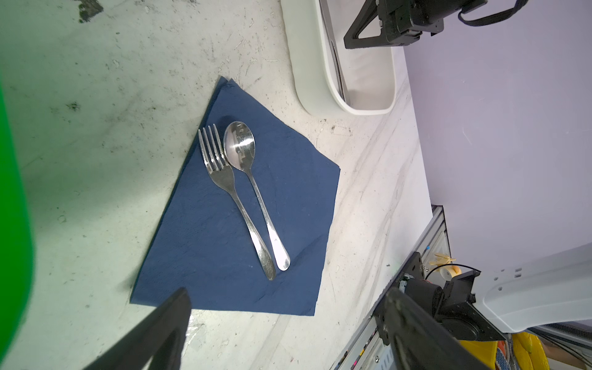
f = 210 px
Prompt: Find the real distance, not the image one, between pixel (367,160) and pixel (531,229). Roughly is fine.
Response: ~19 inches

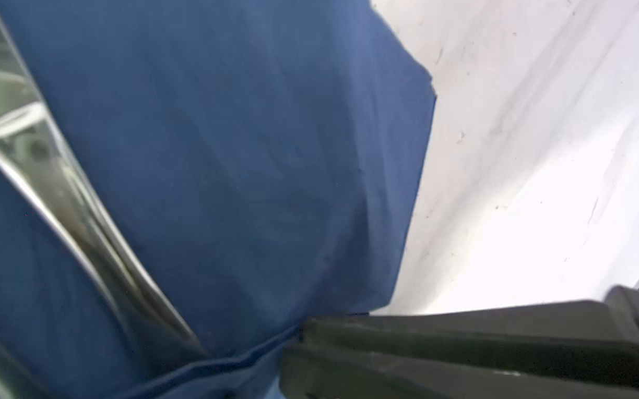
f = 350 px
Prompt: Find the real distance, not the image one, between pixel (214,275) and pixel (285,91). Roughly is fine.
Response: ~2 inches

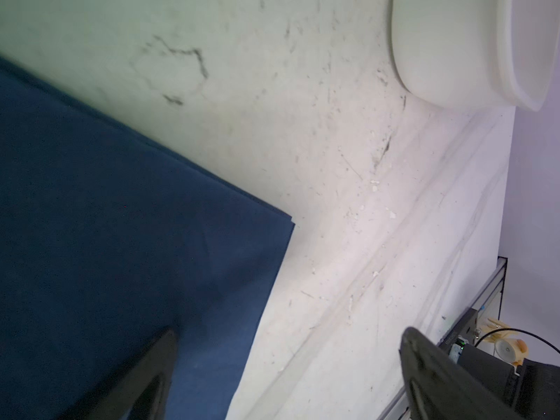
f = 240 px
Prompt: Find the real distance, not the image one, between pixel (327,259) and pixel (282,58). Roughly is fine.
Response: ~4 inches

